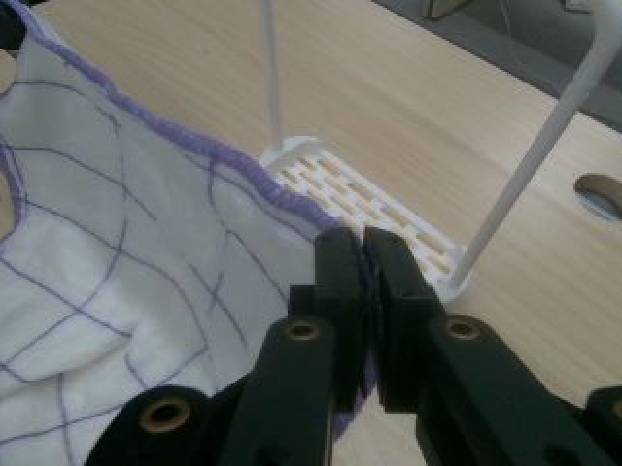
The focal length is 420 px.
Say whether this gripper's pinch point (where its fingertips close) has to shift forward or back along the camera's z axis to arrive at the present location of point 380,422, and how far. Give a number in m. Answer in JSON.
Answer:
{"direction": "forward", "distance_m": 0.119}

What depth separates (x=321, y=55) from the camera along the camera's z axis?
1.385 feet

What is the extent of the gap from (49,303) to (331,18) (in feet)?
1.28

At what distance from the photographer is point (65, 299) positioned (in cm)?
25.1

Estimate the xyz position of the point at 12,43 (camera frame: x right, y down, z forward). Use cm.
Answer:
(-15.1, -9.6, 21.3)

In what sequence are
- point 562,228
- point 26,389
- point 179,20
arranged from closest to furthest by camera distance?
1. point 26,389
2. point 562,228
3. point 179,20

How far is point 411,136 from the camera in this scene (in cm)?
36.2

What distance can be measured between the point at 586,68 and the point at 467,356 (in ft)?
0.40

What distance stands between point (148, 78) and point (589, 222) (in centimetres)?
39.3

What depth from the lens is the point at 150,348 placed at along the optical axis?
237 mm

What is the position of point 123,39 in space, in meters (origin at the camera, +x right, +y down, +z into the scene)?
(-0.188, -0.194, 0.422)

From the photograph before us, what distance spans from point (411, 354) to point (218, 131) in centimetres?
31.5

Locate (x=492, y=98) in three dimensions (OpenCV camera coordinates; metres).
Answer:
(0.172, -0.128, 0.395)

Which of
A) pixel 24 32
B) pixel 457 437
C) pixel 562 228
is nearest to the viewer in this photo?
pixel 457 437

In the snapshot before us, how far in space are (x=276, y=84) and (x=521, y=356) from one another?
22.5 cm

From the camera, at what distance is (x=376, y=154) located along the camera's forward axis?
348 mm

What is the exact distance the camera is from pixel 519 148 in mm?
359

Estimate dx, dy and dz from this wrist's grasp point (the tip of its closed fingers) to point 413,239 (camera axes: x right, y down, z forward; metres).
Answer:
(0.059, -0.004, 0.174)

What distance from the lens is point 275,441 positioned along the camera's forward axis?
1.92 inches

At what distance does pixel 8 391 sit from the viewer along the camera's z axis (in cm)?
22.5

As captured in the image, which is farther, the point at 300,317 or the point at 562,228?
the point at 562,228

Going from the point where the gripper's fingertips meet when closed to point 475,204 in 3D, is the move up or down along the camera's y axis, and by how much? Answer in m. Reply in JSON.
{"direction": "up", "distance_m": 0.030}

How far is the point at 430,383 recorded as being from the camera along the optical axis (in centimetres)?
7.1

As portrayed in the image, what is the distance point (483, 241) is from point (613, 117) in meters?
1.49

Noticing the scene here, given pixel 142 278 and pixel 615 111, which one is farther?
pixel 615 111

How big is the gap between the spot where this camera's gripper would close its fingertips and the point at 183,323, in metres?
0.15

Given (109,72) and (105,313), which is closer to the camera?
(105,313)
